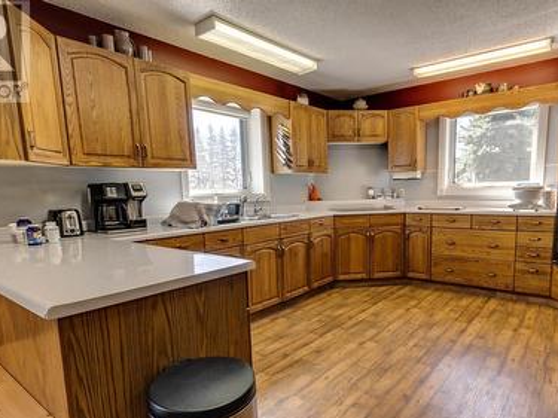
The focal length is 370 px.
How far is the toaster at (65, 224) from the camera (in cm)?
243.2
